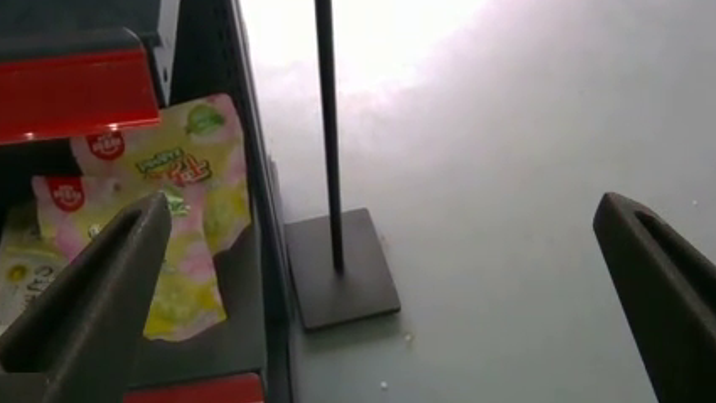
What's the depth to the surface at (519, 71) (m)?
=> ~1.548 metres.
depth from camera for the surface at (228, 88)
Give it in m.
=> ~0.653 metres.
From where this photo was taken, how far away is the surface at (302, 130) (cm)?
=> ~143.3 centimetres.
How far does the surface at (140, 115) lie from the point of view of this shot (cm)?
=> ~27.7 centimetres.
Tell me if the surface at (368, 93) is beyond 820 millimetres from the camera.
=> Yep.
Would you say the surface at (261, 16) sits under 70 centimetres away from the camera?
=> Nope.
